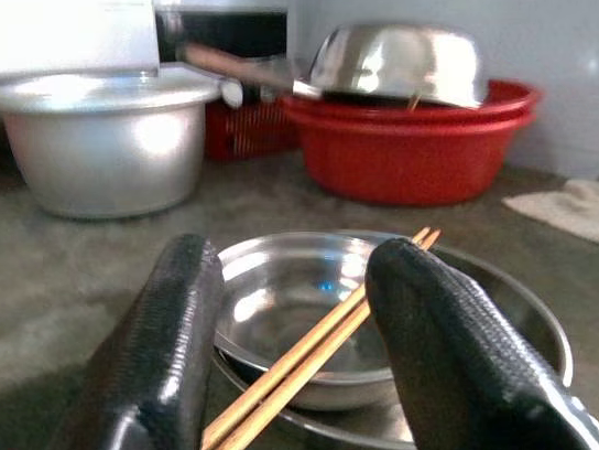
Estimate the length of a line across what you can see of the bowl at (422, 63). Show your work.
Physical size ≈ 16.6 cm
Endpoints: (318, 52), (481, 70)
Size in the image = √((481 - 318)² + (70 - 52)²) = 164 px
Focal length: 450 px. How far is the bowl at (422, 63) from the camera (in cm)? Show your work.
Depth = focal length × physical size / size in the image = 450 × 16.6 / 164 = 45.5 cm
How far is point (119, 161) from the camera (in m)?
0.405
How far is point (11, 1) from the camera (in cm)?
62.9
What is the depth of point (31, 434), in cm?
25.4
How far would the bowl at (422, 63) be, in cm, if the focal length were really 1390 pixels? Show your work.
Depth = focal length × physical size / size in the image = 1390 × 16.6 / 164 = 140.7 cm
